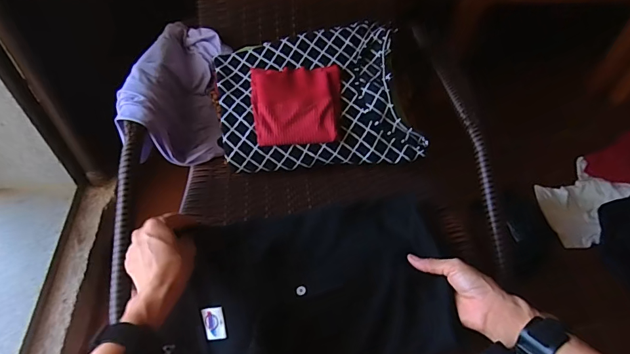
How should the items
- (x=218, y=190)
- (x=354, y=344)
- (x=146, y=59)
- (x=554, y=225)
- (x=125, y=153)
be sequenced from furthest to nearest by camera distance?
1. (x=554, y=225)
2. (x=146, y=59)
3. (x=218, y=190)
4. (x=125, y=153)
5. (x=354, y=344)

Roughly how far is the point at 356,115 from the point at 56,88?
2.047 feet

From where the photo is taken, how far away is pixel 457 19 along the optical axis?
47.27 inches

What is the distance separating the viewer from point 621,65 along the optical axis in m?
1.585

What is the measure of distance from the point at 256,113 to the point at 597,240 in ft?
3.048

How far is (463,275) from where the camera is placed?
484 mm

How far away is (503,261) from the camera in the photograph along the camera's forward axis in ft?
1.918

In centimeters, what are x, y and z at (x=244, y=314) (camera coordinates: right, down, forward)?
(-8.8, 17.2, 50.0)

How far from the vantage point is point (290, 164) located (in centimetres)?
68.1

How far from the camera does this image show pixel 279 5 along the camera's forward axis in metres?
0.891

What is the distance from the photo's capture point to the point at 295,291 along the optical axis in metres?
0.512

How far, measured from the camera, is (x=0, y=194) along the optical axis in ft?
3.149

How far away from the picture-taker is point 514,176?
3.666 feet

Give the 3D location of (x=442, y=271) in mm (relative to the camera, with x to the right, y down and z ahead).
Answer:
(160, 118, 504)

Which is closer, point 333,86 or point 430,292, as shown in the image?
point 430,292

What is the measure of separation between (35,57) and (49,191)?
34.2 cm

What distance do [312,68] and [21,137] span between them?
630 millimetres

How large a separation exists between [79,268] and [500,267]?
2.743ft

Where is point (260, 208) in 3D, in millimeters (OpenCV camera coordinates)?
(-86, 50, 640)

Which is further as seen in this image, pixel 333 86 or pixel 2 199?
pixel 2 199

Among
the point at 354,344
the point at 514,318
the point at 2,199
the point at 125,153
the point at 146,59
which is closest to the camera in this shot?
the point at 514,318

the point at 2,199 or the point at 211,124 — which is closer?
the point at 211,124

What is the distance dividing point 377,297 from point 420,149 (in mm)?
285
